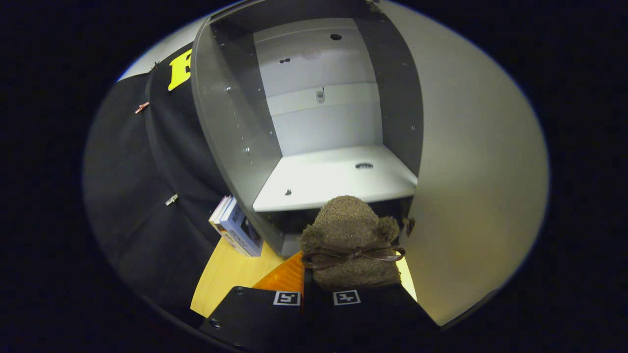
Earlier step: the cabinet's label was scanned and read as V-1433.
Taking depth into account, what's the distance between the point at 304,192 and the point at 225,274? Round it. ~55 centimetres
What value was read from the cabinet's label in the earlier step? The label was read as V-1433.
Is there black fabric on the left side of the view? Yes, black fabric hangs on the left side.
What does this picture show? A fisheye view shows a gripper with square black-and-white markers holding a fuzzy brown object in front of an open grey cabinet with a white shelf, with black fabric to the left.
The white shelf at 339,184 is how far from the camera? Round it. ~32 centimetres
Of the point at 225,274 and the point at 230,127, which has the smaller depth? The point at 230,127
